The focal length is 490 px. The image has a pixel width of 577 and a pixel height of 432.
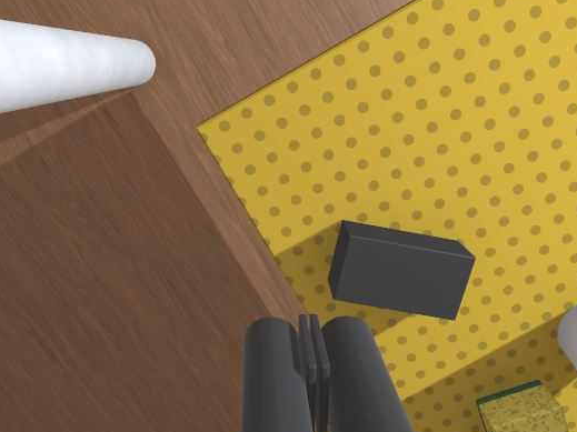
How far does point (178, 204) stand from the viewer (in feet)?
3.49

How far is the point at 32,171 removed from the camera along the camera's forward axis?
3.364ft

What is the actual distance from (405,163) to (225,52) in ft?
2.23

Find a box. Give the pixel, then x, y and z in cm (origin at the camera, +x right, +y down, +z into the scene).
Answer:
(399,270), at (8.6, 4.2, 38.4)

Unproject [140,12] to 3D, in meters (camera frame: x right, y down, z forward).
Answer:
(-0.294, -0.404, 0.938)

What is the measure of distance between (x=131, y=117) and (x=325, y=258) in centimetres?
72.7

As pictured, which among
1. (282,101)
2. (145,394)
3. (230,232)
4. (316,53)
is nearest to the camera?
(282,101)

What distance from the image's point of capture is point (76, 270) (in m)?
1.10

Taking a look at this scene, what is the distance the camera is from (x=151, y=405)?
122.4cm

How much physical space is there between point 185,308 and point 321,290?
781 millimetres

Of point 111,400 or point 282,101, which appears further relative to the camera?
point 111,400

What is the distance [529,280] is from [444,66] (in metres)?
0.20

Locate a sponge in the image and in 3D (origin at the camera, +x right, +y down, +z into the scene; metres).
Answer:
(526, 428), at (0.205, 0.183, 0.436)

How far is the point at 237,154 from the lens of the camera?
38.8 centimetres

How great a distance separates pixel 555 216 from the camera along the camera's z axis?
1.368ft

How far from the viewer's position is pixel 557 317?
1.467ft

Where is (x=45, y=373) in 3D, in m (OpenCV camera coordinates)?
(-0.601, 0.388, 1.182)

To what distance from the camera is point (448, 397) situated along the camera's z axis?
469 millimetres

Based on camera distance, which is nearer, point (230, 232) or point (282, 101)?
point (282, 101)
